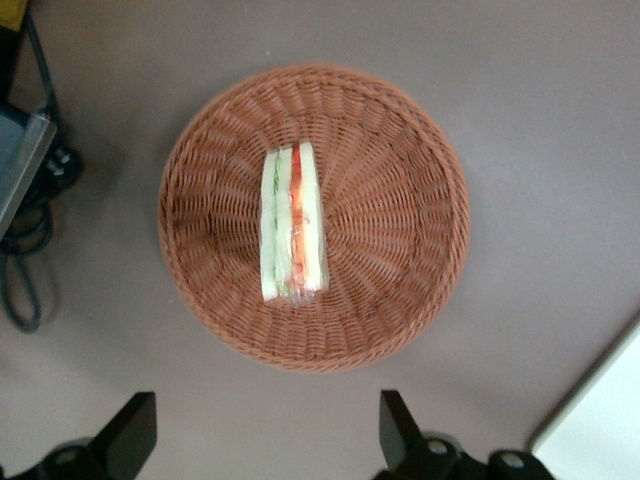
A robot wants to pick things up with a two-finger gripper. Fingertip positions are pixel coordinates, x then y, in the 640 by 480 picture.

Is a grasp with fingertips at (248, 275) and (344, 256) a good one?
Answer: Yes

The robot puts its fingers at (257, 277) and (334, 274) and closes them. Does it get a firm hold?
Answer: Yes

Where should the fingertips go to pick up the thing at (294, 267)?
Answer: [[255, 260], [330, 244]]

